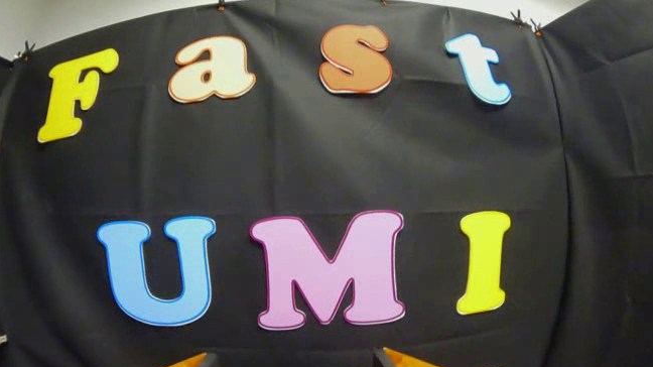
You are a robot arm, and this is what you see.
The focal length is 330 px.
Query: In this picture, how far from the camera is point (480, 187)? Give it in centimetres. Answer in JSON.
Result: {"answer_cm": 81.0}
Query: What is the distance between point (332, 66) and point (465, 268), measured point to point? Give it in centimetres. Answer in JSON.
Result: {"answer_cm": 69.7}
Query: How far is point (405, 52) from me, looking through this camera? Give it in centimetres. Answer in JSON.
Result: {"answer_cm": 87.8}
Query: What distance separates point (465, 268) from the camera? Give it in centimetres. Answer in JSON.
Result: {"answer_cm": 76.2}
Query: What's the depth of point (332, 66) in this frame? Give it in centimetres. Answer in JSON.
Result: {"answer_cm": 84.7}
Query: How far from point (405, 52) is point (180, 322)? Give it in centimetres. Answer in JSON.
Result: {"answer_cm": 102.5}
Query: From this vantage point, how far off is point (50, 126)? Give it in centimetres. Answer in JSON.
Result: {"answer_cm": 72.5}
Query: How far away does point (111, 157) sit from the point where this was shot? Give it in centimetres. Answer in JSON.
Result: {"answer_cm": 73.4}
